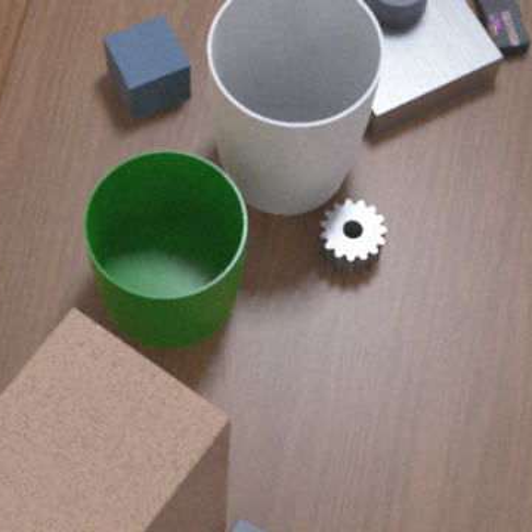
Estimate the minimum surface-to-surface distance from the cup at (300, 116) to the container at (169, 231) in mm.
17 millimetres

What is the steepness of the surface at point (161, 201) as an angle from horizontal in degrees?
87 deg

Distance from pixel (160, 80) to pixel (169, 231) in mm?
83 millimetres

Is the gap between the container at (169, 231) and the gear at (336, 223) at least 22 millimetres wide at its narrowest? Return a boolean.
true

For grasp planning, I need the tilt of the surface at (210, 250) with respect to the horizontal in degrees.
0 deg

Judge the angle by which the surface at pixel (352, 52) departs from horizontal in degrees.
87 deg

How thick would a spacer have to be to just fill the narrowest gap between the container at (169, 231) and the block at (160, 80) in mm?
63 millimetres

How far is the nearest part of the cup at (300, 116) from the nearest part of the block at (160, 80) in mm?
25 millimetres

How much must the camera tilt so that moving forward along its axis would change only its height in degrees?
23 deg

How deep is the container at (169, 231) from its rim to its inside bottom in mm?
72 millimetres

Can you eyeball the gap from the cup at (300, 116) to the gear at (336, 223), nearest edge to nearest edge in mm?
9 millimetres

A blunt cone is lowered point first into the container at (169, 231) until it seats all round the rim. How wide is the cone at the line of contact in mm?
77 millimetres

